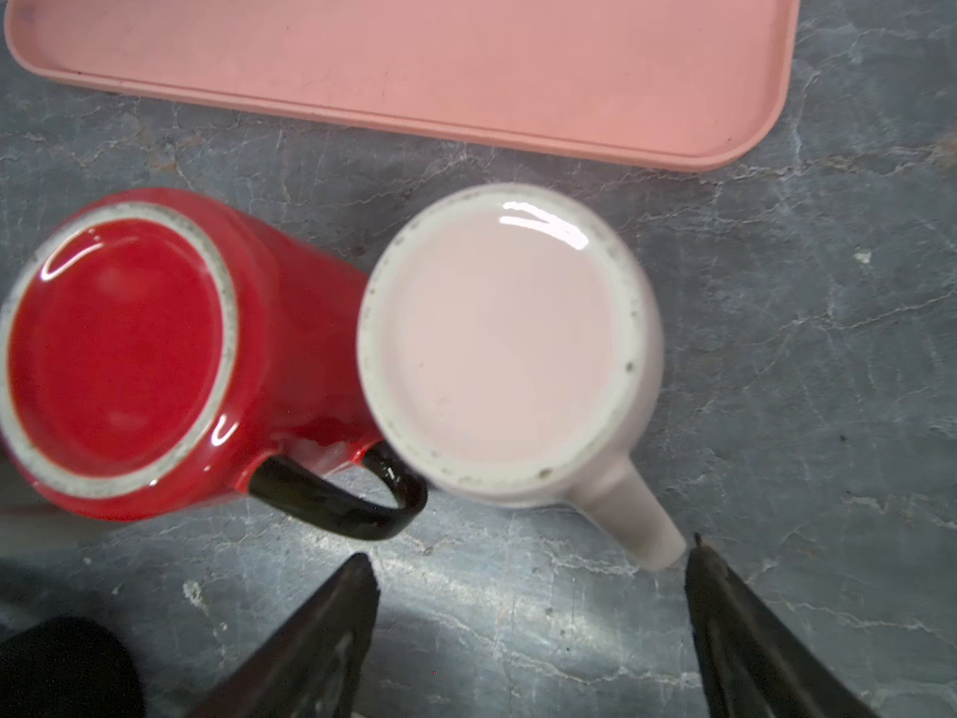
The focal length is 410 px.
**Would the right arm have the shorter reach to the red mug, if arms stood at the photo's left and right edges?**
no

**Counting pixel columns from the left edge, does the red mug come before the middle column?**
yes

